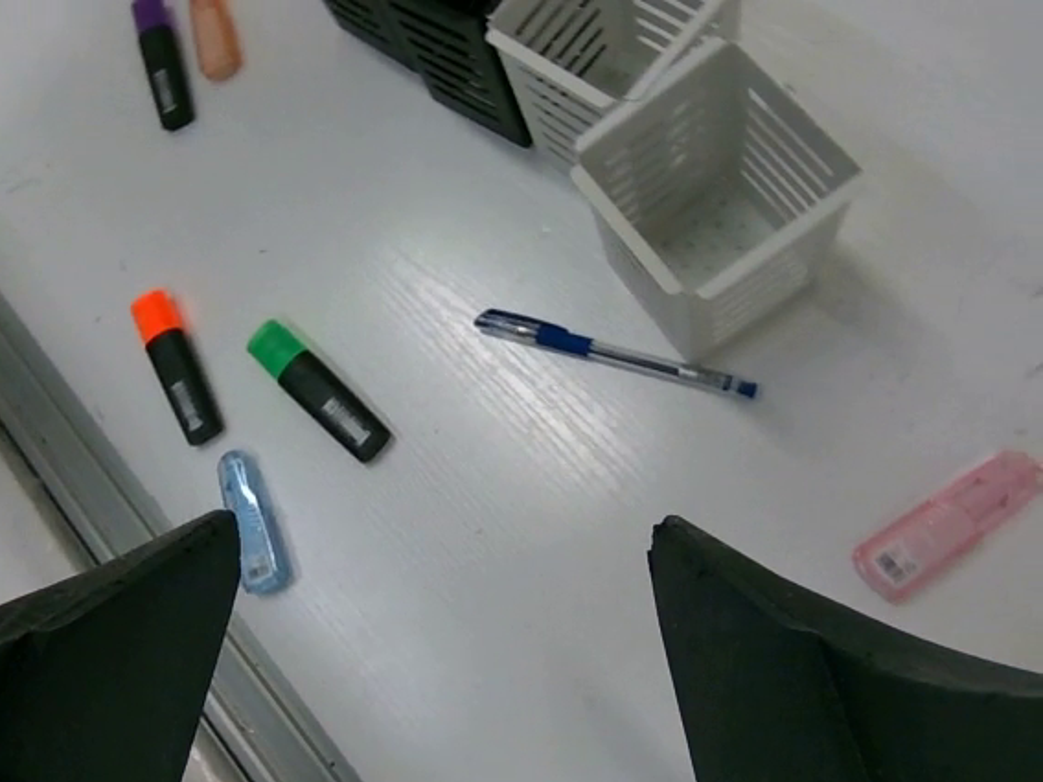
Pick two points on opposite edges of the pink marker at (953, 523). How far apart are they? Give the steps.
Real span ≈ 2.6 cm
Edge pixels: (934, 495), (970, 548)
Span in pixels = √((970 - 934)² + (548 - 495)²) = 64 px
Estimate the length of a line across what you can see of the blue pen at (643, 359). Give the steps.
Real span ≈ 14.8 cm
Edge pixels: (477, 318), (756, 388)
Span in pixels = √((756 - 477)² + (388 - 318)²) = 288 px
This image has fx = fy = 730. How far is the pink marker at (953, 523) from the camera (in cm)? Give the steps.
Distance from the camera = focal length · real span / span in pixels = 730 · 2.6 / 64 = 29.7 cm
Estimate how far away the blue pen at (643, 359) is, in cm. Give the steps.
Distance from the camera = focal length · real span / span in pixels = 730 · 14.8 / 288 = 37.5 cm
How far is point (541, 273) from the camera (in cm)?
39.5
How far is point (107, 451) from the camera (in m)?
0.47
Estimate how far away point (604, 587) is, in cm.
35.7
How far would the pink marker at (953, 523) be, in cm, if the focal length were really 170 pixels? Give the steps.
Distance from the camera = focal length · real span / span in pixels = 170 · 2.6 / 64 = 6.9 cm
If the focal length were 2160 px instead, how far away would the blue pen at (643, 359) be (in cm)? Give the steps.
Distance from the camera = focal length · real span / span in pixels = 2160 · 14.8 / 288 = 111.0 cm
